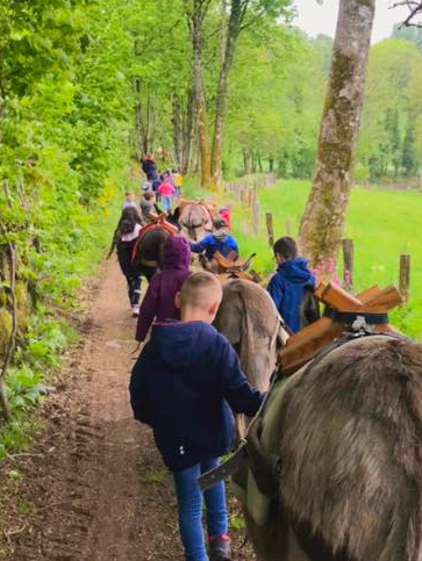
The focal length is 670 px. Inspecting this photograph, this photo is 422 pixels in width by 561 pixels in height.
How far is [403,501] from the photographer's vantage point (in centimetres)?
208

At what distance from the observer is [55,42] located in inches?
237

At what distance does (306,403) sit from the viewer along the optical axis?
2.54m

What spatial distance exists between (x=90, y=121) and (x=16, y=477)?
891cm

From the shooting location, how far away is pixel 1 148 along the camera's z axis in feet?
17.1

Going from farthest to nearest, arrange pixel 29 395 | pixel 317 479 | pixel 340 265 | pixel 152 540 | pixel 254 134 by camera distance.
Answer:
pixel 254 134 > pixel 340 265 > pixel 29 395 > pixel 152 540 > pixel 317 479

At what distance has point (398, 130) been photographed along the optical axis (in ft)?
200

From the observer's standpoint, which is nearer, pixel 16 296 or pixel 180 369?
pixel 180 369

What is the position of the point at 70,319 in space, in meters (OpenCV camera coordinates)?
(-2.18, 0.63, 10.68)

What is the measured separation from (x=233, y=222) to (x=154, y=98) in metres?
22.8

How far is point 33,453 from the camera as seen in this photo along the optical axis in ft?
18.9

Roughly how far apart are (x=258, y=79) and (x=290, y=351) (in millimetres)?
36140

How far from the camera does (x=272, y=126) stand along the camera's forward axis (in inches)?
1790

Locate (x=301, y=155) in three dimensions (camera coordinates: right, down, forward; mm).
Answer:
(9235, -12594, 67696)

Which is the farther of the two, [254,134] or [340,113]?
[254,134]

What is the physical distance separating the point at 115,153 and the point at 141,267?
367 inches

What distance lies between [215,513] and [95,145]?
959 cm

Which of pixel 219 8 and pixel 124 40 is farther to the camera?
pixel 219 8

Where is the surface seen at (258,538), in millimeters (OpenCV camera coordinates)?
(215, 1158, 2947)

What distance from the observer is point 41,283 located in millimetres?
7213

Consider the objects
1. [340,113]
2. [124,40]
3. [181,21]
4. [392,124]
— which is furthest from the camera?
[392,124]

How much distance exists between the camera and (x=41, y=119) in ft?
23.1

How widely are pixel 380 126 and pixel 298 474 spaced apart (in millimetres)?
59663
